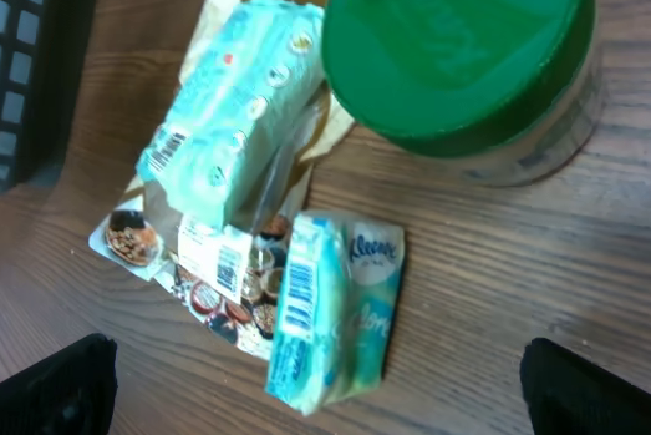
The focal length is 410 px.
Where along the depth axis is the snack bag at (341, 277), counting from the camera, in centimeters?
About 14.9 cm from the camera.
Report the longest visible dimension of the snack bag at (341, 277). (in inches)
2.9 in or so.
